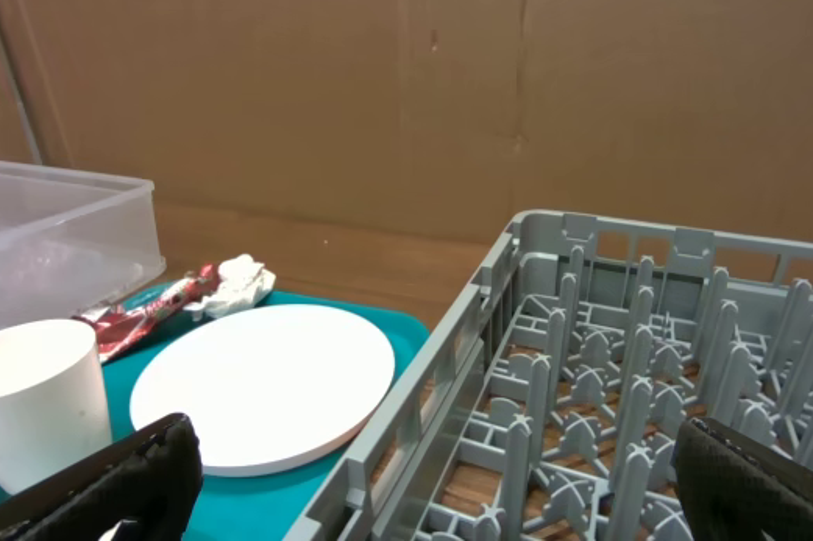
**Question:** If the photo were mistakenly rotated 180 degrees and then flipped top-to-bottom, which side of centre would the teal tray located at (248, 509) be on, right or left?
**Answer:** Right

**Question:** Suppose the right side of the image were blacked out. Would the plate located at (276, 376) be hidden?
**Answer:** No

**Question:** Would rotating the camera to the right push the plate located at (276, 376) further from the centre of view?
**Answer:** Yes

